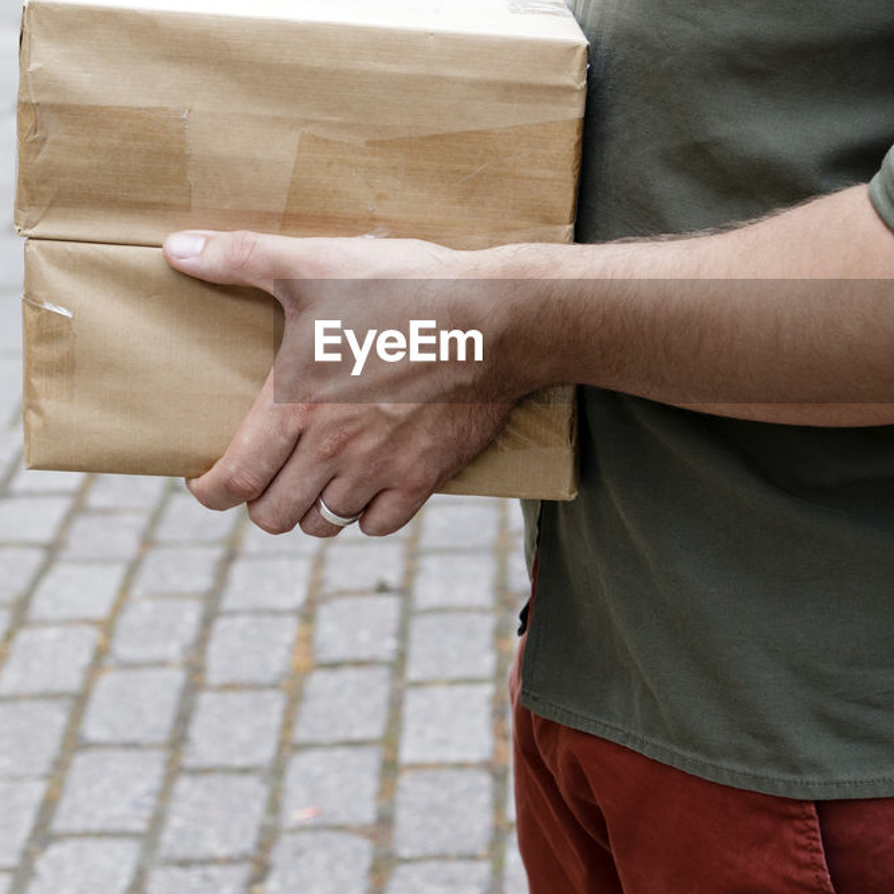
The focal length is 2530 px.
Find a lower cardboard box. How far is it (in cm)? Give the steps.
Location: (199, 378)
Opposite edges: (28, 337), (574, 465)
Span in pixels = √((574 − 28)² + (465 − 337)²) = 561 px
Physical span ≈ 24.8 cm
Distance from the camera = focal length × physical span / span in pixels = 2530 × 24.8 / 561 = 111.8 cm
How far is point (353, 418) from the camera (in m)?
1.10
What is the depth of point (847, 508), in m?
1.10
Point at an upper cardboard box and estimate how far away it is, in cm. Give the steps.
Location: (292, 103)
Opposite edges: (20, 93), (581, 114)
Span in pixels = √((581 − 20)² + (114 − 93)²) = 561 px
Physical span ≈ 24.2 cm
Distance from the camera = focal length × physical span / span in pixels = 2530 × 24.2 / 561 = 109.1 cm
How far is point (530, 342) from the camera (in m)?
1.06
